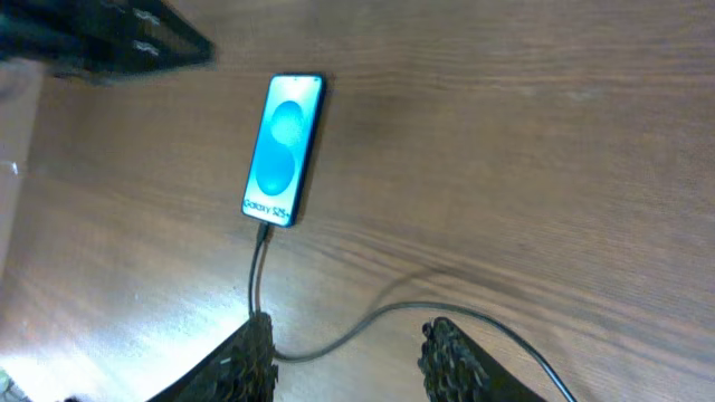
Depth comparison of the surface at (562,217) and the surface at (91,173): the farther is the surface at (91,173).
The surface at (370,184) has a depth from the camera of 33 centimetres.
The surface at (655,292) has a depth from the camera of 22 centimetres.
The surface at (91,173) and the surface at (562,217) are 69 centimetres apart.
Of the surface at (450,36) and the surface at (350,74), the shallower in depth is the surface at (450,36).
